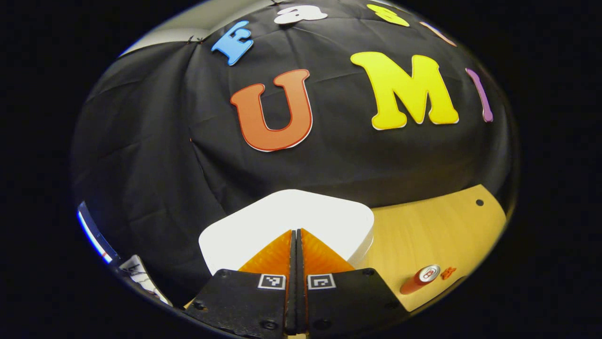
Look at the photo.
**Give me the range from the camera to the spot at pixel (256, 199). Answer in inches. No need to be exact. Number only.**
24

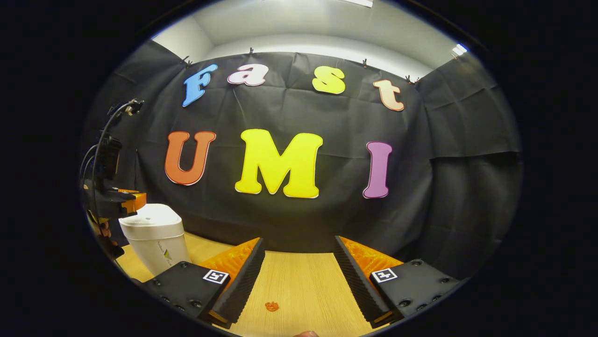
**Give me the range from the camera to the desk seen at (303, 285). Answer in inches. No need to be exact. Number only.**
16

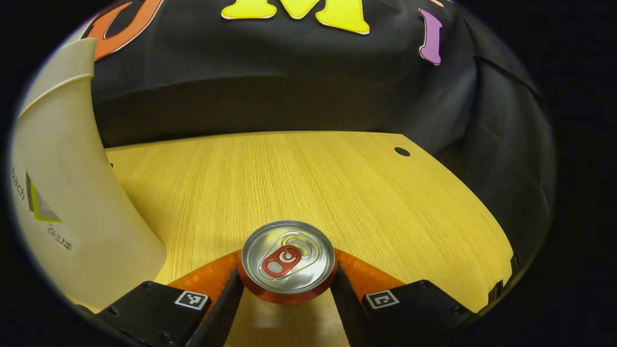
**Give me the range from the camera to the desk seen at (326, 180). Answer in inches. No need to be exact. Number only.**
14

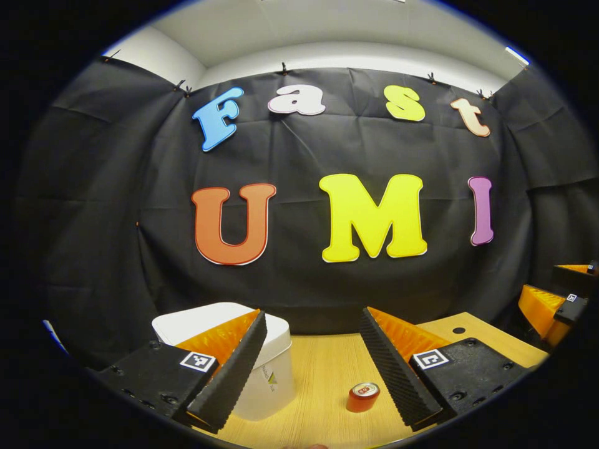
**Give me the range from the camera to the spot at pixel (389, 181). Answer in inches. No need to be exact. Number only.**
23

